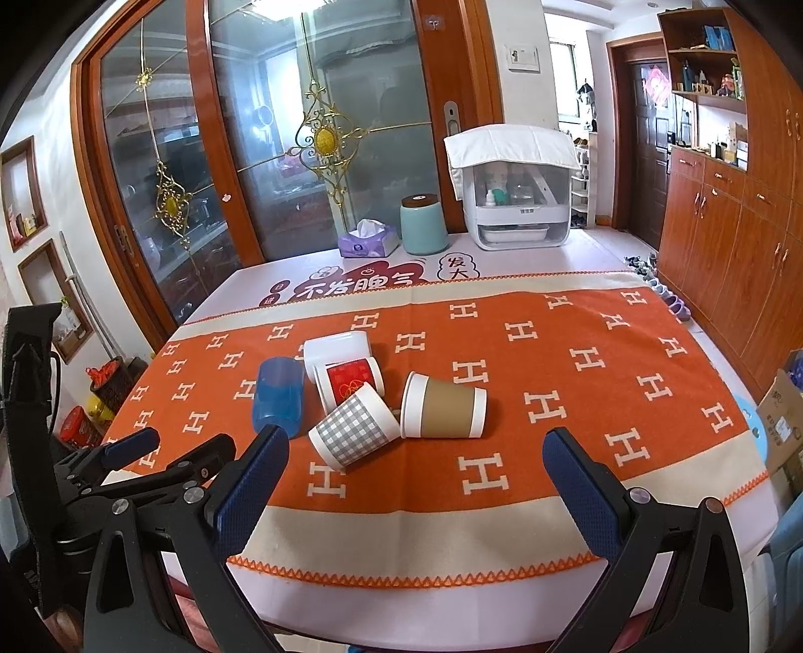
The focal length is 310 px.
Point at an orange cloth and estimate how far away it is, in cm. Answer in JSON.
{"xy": [577, 377], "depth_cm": 37.9}
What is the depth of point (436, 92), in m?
0.617
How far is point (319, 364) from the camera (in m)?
0.410
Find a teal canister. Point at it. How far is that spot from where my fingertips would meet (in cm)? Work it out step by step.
Where the fingertips would meet: at (417, 430), depth ≈ 12.9 cm
Teal canister: at (424, 226), depth ≈ 70.2 cm
Forward = object depth - fingertip depth = 70.2 - 12.9 = 57.3 cm
Right of the fingertips ≈ 2.4 cm
Down from the fingertips ≈ -32.2 cm
Total distance = √(forward² + right² + down²) = √(57.3² + 2.4² + (-32.2)²) = 65.8 cm
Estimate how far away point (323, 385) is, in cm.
35.1
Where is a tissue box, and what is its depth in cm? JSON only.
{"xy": [369, 241], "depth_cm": 75.8}
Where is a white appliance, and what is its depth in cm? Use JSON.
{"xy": [512, 201], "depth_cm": 63.9}
